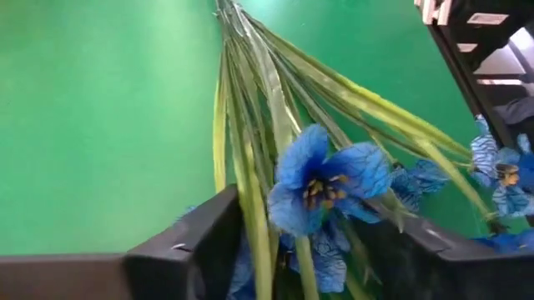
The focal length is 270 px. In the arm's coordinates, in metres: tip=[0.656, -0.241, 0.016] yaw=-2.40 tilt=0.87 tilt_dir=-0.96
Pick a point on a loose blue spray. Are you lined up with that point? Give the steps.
Loose blue spray: at (321, 183)
Spot straight below the gripper: (294, 199)
Gap right in the picture ≈ 0.002 m
Gap up in the picture ≈ -0.006 m (measured in the arm's xy plane; from this camera angle, the point appears above the landing spot)
Picture right, in the arm's axes = (cos(yaw), sin(yaw)) = (cos(-2.40), sin(-2.40)) = (-0.737, -0.675)
Picture up, in the arm's axes = (-sin(yaw), cos(yaw)) = (0.675, -0.737)
Move = gap right × picture right + gap up × picture up = 0.002 × (-0.737, -0.675) + (-0.006) × (0.675, -0.737) = (-0.006, 0.003) m
Target = tip + move = (0.656, -0.241) + (-0.006, 0.003) = (0.650, -0.238) m
Length of the move = √((-0.006)² + 0.003²) = 0.007 m
Lined up (within 0.02 m)? 0.007 < 0.02, so yes
